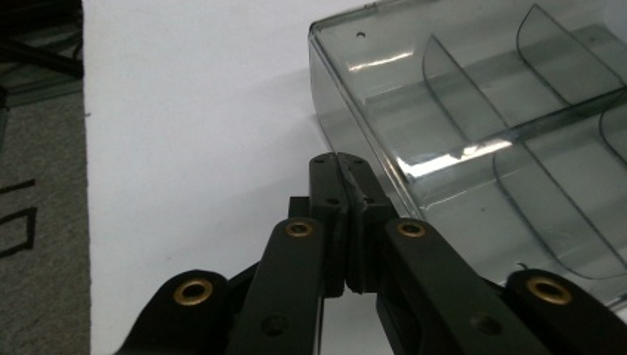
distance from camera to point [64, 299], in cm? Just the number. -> 73.3
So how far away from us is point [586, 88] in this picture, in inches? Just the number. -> 6.7
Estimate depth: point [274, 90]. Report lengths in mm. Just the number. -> 173
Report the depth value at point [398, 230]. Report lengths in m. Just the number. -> 0.073
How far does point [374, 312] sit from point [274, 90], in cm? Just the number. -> 11.9
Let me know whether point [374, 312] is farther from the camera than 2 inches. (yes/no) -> Yes
